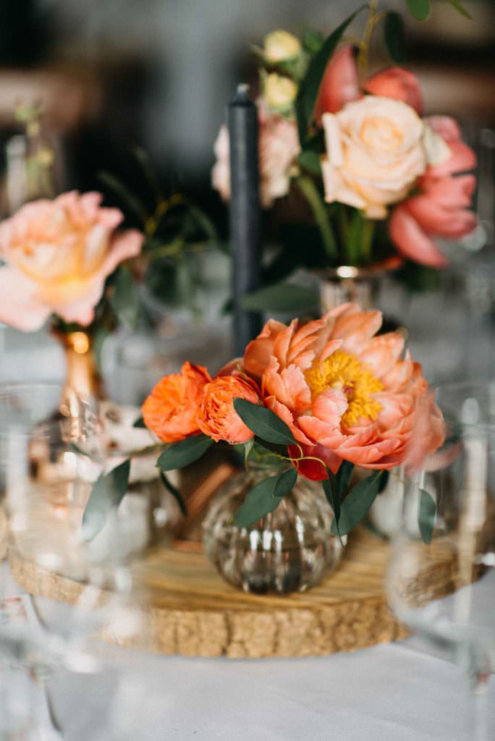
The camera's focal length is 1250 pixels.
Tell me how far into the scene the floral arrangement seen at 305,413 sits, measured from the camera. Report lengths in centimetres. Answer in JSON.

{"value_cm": 72.8}

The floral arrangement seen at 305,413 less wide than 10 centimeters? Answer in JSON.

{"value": false}

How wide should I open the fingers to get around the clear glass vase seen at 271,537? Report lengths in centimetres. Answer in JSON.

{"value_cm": 8.1}

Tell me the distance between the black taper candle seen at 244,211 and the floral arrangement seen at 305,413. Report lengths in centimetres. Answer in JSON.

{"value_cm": 22.9}

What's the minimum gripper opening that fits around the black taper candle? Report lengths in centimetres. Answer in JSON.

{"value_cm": 2.1}

